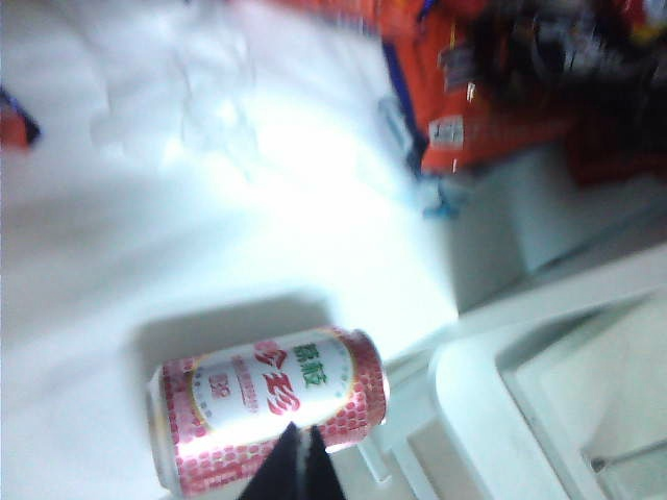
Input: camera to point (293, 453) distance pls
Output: about 0.086 m
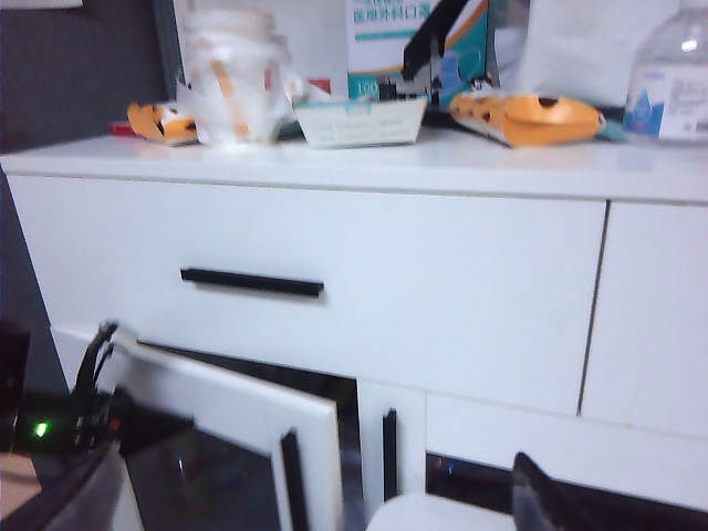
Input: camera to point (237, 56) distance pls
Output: about 0.475 m
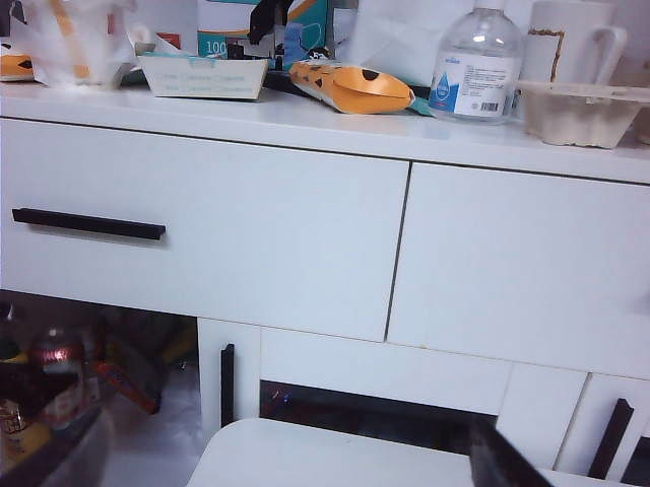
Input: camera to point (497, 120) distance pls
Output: about 0.466 m
